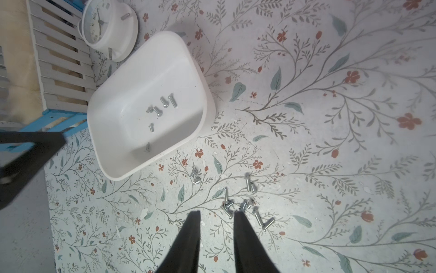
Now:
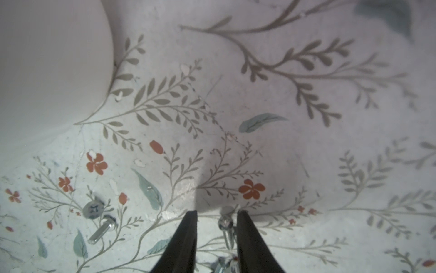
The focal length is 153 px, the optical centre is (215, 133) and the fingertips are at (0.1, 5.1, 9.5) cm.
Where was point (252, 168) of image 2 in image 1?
[257, 155]
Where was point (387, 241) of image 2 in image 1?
[316, 190]
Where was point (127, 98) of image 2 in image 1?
[215, 129]
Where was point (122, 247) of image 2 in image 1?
[200, 194]
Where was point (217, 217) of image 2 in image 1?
[244, 177]
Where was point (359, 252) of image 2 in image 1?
[306, 196]
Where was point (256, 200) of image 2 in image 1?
[259, 169]
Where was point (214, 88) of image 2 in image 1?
[244, 126]
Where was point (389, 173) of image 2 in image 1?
[308, 157]
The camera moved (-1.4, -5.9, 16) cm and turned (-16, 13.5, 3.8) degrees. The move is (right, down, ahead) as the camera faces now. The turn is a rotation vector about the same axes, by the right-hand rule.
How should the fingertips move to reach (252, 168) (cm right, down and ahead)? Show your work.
Match in image 1: (257, 155)
Lens distortion: small
With the camera's turn undone = (257, 155) rotated by (16, -13.5, -3.8) degrees = (220, 110)
Disparity in y = 110 - 168 = -58 px
Pixels from centre = 110 - 133 = -23 px
Depth = (focal length * move down - pixels from centre * move ahead) / disparity = (153 * (-5.9) - (-23) * 16) / (-58) = (-902.7 - (-368)) / (-58) = -534.7 / (-58) = 9.2 cm
Right of the camera = (x - centre x) * depth / focal length = (252 - 215) * 9.2 / 153 = 2.2 cm
Down from the camera = (y - centre y) * depth / focal length = (168 - 133) * 9.2 / 153 = 2.1 cm
From the fingertips = (right, down, depth) - fingertips = (2.2, 2.1, 9.2) - (0.1, 5.1, 9.5) = (2.1, -3.0, -0.3) cm
Would closing now pinch that exact spot? no
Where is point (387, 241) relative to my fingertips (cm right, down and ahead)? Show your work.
Match in image 1: (316, 190)
Lens distortion: small
With the camera's turn undone = (316, 190) rotated by (16, -13.5, -3.8) degrees = (268, 137)
Disparity in x = 268 - 387 = -119 px
Pixels from centre = 268 - 215 = 53 px
Depth = (focal length * move right - pixels from centre * move ahead) / disparity = (153 * (-1.4) - 53 * 16) / (-119) = (-214.2 - 848) / (-119) = -1062.2 / (-119) = 8.9 cm
Right of the camera: about 10.0 cm
Down from the camera: about 5.9 cm
From the fingertips = (right, down, depth) - fingertips = (10.0, 5.9, 8.9) - (0.1, 5.1, 9.5) = (9.9, 0.8, -0.6) cm
Would closing now pinch that exact spot? no
